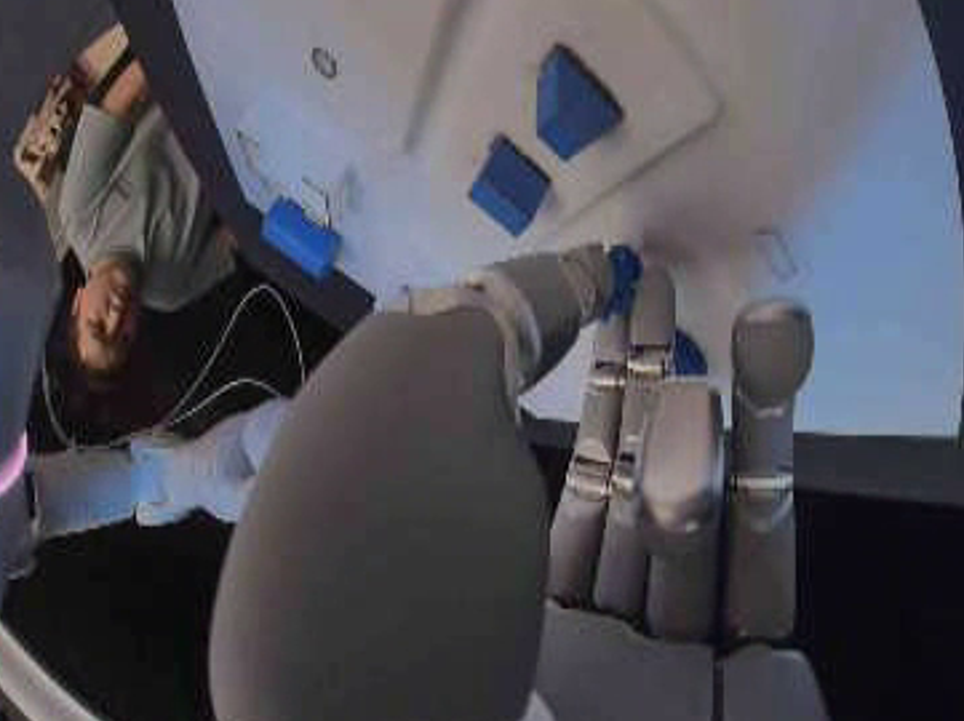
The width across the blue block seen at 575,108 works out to 19 millimetres.
